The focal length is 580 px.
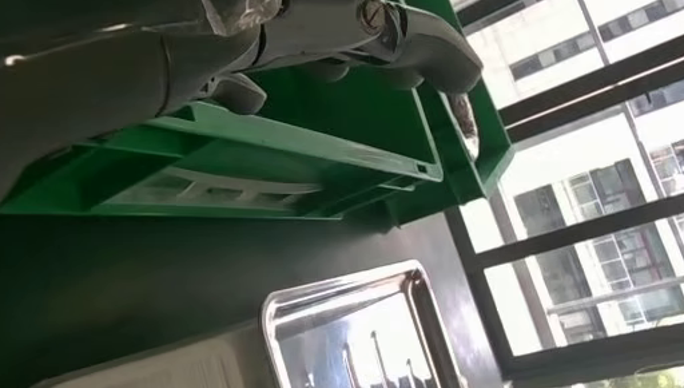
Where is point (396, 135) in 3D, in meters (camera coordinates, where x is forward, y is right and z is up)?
(0.539, 0.049, 0.054)

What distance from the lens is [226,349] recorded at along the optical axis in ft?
0.862

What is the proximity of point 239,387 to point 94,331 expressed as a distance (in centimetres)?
8.6

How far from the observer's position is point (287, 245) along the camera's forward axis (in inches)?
18.71

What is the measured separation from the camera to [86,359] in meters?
0.278

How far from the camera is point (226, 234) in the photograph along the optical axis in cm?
41.2

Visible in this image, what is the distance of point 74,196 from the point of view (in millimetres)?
283

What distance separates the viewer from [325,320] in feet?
1.043

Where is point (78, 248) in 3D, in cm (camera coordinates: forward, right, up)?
(29.8, -14.0, -2.9)

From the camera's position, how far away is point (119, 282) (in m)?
0.313

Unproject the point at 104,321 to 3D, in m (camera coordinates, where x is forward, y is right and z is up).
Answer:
(0.296, -0.124, -0.067)

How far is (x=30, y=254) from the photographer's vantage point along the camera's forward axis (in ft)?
0.894

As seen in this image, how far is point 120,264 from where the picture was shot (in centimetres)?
31.9
